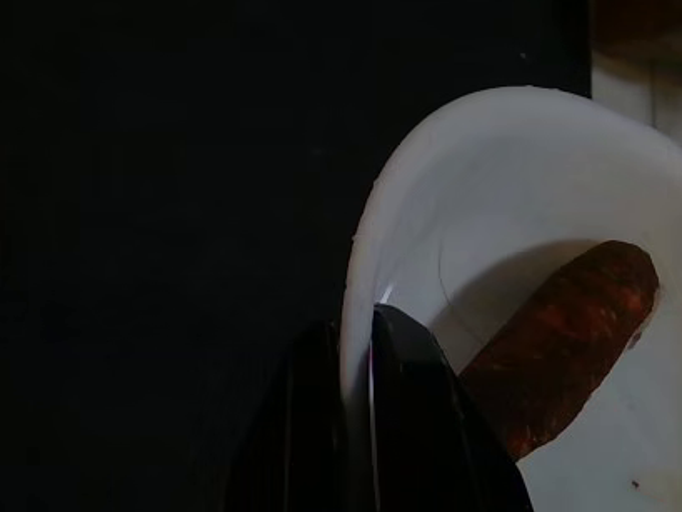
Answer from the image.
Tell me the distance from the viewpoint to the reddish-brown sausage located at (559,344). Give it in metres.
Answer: 0.142 m
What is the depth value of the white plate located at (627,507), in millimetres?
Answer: 155 mm
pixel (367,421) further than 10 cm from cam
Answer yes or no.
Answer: no
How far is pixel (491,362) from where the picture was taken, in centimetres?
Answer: 13.4 cm
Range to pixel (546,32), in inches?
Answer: 33.1 in
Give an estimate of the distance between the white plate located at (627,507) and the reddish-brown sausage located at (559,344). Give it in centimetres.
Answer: 4.4 cm
